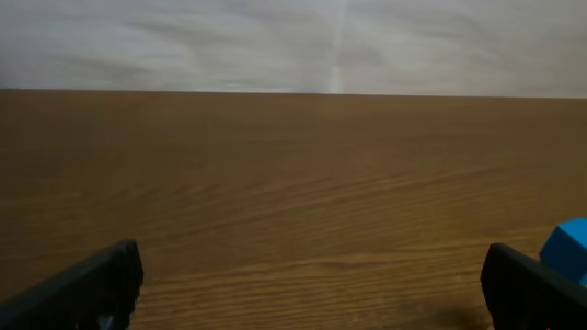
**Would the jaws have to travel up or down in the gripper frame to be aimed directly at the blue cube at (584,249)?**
Down.

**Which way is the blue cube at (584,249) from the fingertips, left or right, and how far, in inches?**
6.6 in right.

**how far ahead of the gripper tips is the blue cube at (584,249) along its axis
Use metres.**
0.107 m.

